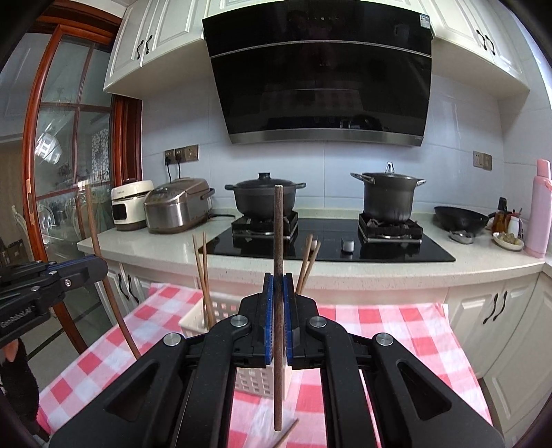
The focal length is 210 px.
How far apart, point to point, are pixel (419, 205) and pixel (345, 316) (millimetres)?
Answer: about 816 millimetres
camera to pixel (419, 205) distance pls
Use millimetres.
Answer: about 929 millimetres
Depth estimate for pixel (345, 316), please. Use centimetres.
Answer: about 46.1 centimetres
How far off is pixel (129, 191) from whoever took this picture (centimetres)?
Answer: about 86.0 centimetres
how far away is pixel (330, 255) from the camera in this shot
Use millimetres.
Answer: about 572 millimetres
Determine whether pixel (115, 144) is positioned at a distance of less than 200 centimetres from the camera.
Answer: yes
